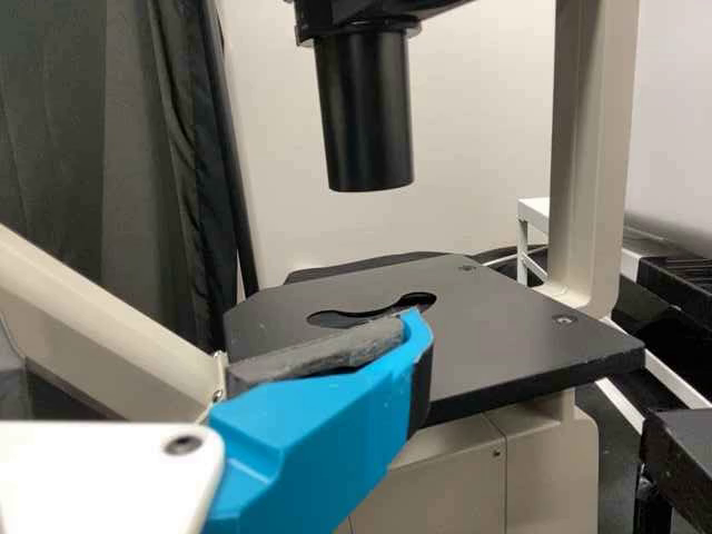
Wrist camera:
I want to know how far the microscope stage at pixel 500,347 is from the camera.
about 9.1 inches

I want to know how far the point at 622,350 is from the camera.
about 8.7 inches

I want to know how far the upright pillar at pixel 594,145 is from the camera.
about 10.4 inches

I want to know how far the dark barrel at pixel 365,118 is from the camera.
about 8.9 inches

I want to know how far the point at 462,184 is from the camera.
about 35.0 inches

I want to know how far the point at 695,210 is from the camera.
about 14.1 inches

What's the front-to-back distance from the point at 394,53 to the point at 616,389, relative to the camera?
about 10.1 inches

